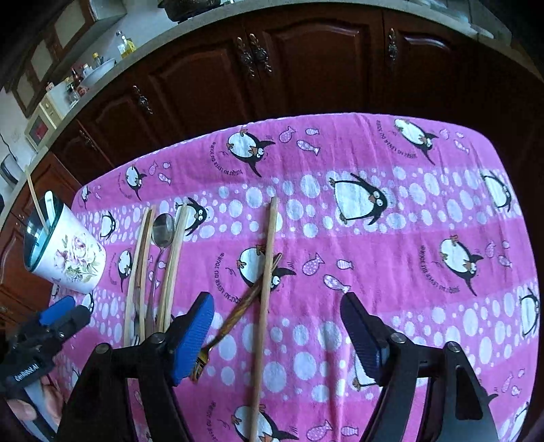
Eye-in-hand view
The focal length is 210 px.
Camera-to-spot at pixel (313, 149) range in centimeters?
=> ~19.9 cm
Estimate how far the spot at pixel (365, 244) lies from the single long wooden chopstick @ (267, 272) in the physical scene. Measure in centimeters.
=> ~8.8 cm
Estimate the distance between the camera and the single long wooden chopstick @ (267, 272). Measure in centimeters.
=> ~17.3 cm
